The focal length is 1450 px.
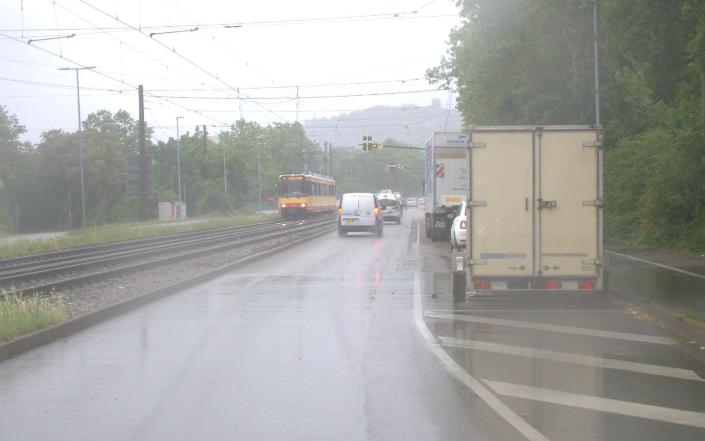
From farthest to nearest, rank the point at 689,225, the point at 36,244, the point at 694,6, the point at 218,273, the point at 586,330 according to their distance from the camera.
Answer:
the point at 36,244, the point at 689,225, the point at 694,6, the point at 218,273, the point at 586,330

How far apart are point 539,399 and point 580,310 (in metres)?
1.88

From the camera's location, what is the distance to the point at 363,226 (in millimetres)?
59154

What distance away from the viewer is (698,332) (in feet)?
53.2

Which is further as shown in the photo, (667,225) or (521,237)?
(667,225)

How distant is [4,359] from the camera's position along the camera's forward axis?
13.7 metres

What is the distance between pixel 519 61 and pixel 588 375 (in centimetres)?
4423

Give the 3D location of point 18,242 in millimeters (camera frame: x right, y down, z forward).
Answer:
(-9803, 648, 42700)

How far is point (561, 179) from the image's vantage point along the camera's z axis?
20.4 meters

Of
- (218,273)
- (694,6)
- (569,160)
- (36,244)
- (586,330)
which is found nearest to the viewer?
(586,330)

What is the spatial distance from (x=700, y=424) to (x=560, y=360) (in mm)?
10703

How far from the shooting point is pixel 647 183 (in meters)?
41.9

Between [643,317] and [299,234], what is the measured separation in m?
29.5

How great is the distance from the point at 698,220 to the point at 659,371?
2307 cm

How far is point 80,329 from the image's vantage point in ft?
54.6

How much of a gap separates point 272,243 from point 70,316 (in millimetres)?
24295

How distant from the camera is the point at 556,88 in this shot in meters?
62.5

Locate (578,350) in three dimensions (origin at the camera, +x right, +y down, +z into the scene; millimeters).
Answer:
(3177, 1817, 20412)

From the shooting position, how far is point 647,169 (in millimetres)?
42007

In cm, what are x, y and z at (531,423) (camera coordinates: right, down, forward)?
(251, 283, 2042)

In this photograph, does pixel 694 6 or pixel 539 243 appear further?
pixel 694 6

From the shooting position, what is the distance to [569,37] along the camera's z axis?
64.7 metres

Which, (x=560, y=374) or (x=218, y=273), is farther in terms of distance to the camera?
(x=218, y=273)
